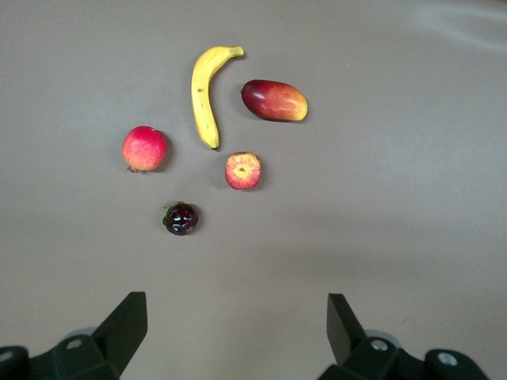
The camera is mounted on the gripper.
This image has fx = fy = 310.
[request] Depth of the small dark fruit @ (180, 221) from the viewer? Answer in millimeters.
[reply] 556
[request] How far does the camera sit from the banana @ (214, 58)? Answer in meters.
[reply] 0.544
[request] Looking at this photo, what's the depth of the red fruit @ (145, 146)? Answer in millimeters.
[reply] 525
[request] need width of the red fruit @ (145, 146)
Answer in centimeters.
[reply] 7.4
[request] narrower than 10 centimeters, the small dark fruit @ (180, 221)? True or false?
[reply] true
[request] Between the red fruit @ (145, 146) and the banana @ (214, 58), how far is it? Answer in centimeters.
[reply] 19.7
